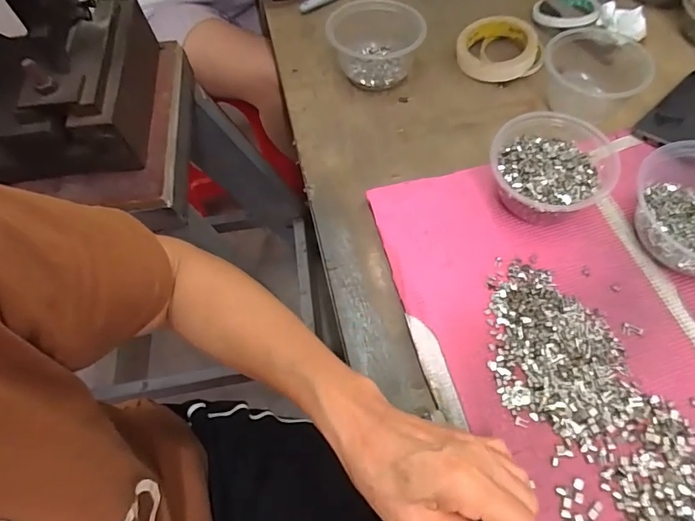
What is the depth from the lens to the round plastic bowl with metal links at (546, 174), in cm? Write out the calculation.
Edge pixels: (489, 165), (620, 165)
Actual size across the view ≈ 12.9 cm
Size in pixels = 620 - 489 = 131 px
Focal length ≈ 450 px
Distance from the camera = focal length × actual size / size in pixels = 450 × 12.9 / 131 = 44.3 cm
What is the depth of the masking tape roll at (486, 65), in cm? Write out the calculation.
Edge pixels: (455, 49), (541, 49)
Actual size across the view ≈ 11.0 cm
Size in pixels = 541 - 455 = 86 px
Distance from the camera = focal length × actual size / size in pixels = 450 × 11.0 / 86 = 57.6 cm
